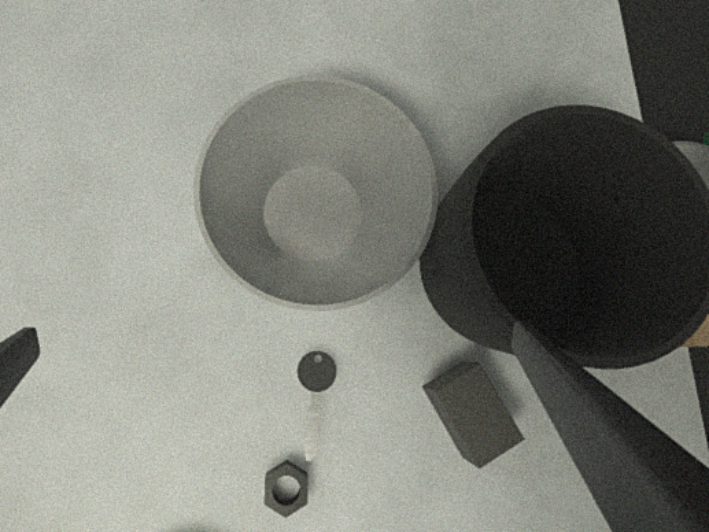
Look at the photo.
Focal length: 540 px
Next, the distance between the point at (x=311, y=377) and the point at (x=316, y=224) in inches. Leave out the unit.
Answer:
3
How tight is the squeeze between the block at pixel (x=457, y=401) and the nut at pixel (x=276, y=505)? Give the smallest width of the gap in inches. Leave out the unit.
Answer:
3
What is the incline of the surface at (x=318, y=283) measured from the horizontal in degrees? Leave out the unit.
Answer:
59
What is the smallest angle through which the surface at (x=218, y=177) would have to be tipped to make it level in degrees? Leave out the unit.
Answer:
64
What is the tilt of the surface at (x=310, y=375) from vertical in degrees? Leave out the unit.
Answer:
90
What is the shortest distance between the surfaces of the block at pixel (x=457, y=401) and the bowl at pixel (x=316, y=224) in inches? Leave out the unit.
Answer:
2
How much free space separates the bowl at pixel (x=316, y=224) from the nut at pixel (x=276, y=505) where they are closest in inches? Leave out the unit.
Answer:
3
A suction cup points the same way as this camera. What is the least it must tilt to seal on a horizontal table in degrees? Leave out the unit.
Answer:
11
